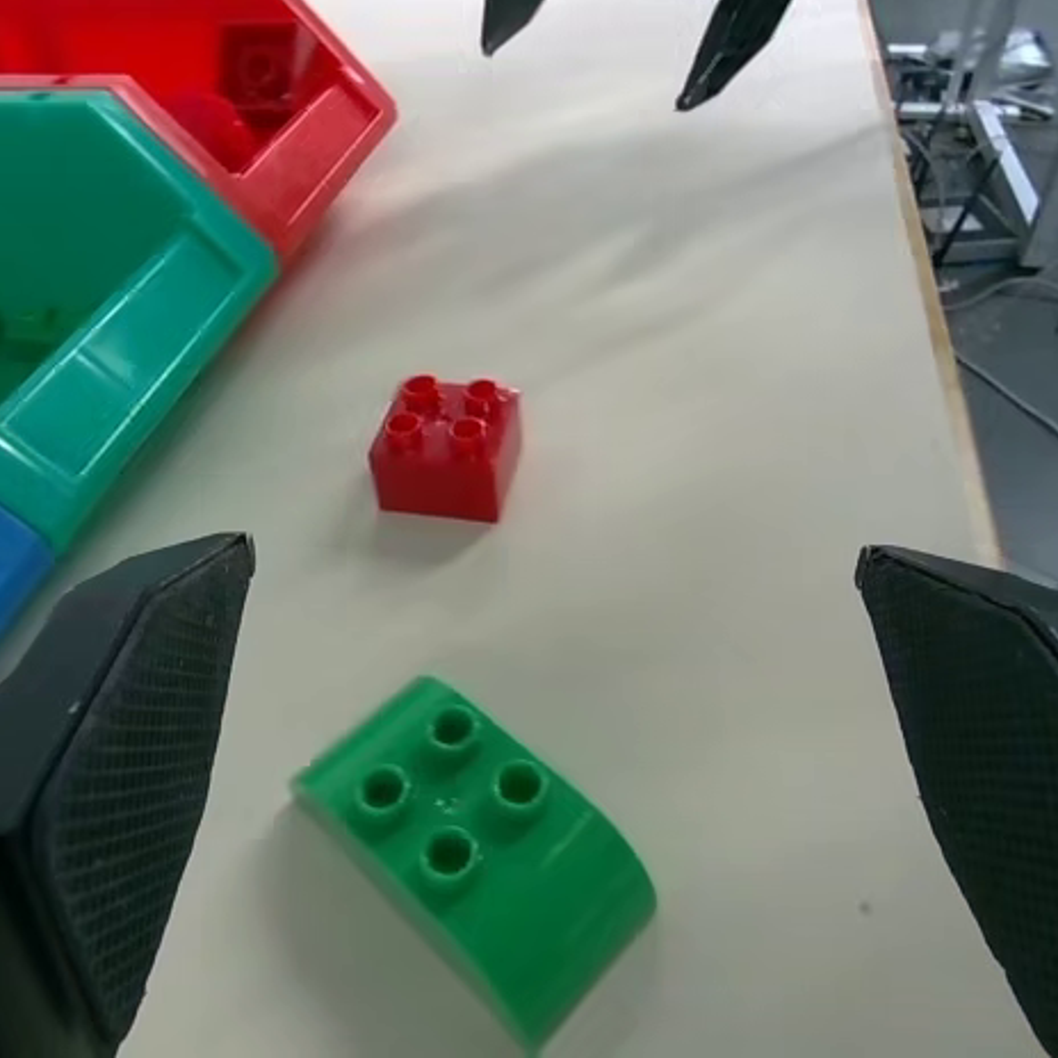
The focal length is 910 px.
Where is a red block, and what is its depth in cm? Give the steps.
Position in the image: (450, 441)
Opposite edges: (376, 438), (519, 454)
Apparent size = √((519 - 376)² + (454 - 438)²) = 144 px
Real size ≈ 3.5 cm
Depth = focal length × real size / apparent size = 910 × 3.5 / 144 = 22.1 cm
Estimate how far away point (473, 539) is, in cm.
21.8
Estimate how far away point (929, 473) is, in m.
0.216
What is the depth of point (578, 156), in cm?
36.1
